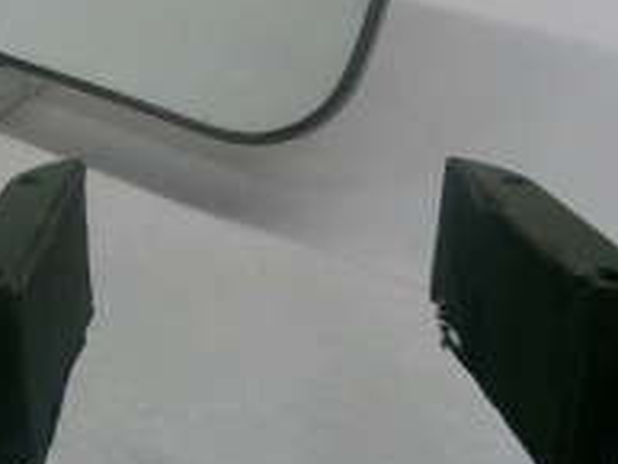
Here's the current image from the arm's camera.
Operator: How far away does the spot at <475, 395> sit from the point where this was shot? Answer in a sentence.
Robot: Looking through the camera, the spot at <475, 395> is about 17.9 centimetres away.
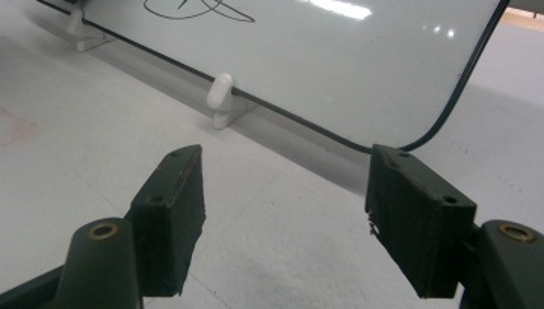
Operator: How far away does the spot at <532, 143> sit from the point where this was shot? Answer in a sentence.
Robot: Looking through the camera, the spot at <532, 143> is about 22.1 centimetres away.
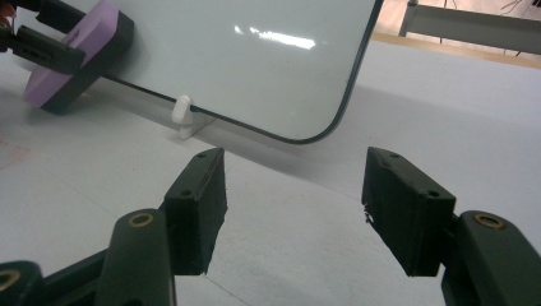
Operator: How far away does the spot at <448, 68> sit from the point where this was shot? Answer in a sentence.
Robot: Looking through the camera, the spot at <448, 68> is about 33.4 centimetres away.
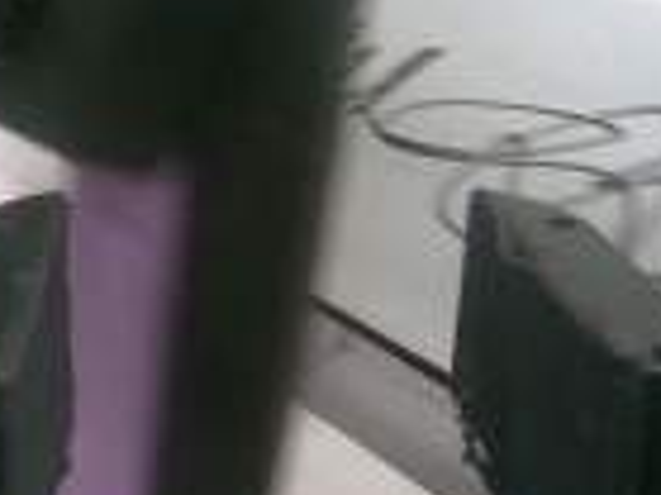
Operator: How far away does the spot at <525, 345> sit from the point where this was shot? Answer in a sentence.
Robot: Looking through the camera, the spot at <525, 345> is about 9.6 centimetres away.
